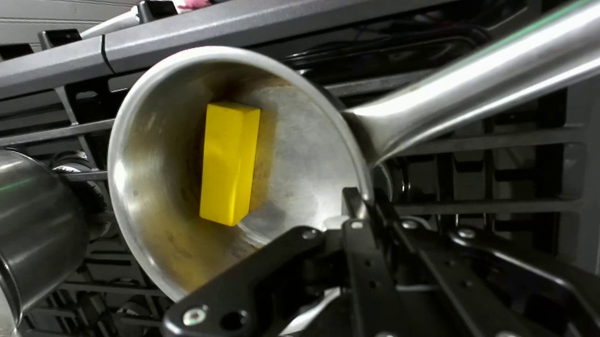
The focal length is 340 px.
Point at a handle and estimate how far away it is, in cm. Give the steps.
Pixel: (469, 79)
Opposite edges: (469, 54), (496, 112)
Apparent size = √((496 − 469)² + (112 − 54)²) = 64 px
True size ≈ 2.9 cm
Distance = focal length × true size ÷ apparent size = 340 × 2.9 ÷ 64 = 15.4 cm
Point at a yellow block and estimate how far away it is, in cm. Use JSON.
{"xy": [229, 163], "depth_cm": 22.0}
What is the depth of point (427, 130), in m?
0.165
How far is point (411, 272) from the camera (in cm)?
11.0
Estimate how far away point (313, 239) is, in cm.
11.7
